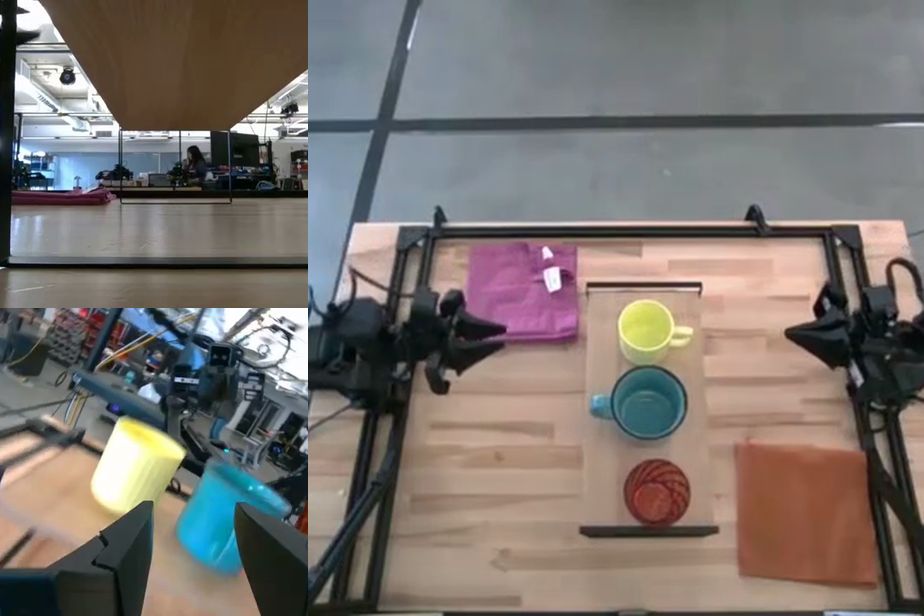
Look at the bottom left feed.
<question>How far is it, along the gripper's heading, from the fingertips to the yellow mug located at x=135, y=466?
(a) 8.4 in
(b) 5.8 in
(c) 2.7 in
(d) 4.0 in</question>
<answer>a</answer>
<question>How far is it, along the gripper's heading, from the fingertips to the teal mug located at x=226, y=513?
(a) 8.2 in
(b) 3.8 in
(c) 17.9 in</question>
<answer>a</answer>
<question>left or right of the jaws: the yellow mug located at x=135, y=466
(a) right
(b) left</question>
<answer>b</answer>
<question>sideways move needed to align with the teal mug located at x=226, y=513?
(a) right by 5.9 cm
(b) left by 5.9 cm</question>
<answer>a</answer>
